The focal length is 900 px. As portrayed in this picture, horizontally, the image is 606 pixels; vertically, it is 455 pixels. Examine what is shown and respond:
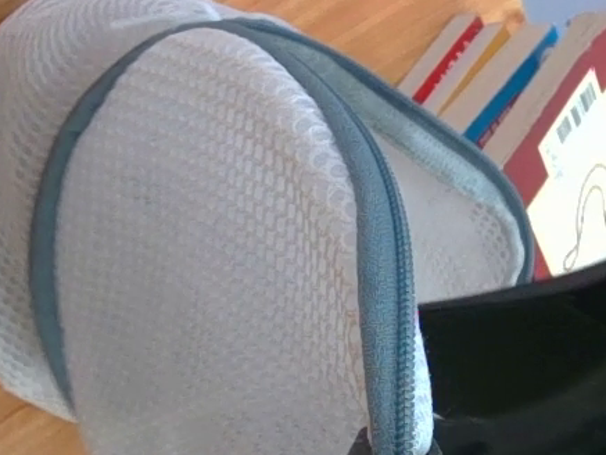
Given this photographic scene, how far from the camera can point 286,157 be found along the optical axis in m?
0.18

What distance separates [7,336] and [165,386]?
4.19 inches

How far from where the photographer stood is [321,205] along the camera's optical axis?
169 mm

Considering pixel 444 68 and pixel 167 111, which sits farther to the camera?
pixel 444 68

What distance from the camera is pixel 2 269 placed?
283 millimetres

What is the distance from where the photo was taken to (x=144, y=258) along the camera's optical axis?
21.3 centimetres

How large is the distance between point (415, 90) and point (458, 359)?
24.3 cm

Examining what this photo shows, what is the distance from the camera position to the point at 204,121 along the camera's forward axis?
19.8cm

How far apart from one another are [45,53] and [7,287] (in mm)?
73

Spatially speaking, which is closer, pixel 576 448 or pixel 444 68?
pixel 576 448

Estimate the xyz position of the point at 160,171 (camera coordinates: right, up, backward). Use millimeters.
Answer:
(-31, 12, -208)

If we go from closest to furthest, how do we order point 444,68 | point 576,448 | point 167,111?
1. point 576,448
2. point 167,111
3. point 444,68

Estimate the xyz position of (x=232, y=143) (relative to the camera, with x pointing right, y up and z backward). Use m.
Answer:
(-0.014, 0.017, -0.190)

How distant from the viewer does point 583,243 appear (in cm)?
41.8

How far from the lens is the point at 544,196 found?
39.1 centimetres

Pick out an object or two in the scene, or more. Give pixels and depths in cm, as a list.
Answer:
- laundry bag (211, 240): 19.4 cm
- books (585, 156): 41.7 cm

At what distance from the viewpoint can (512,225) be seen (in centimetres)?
27.8

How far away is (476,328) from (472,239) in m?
0.06
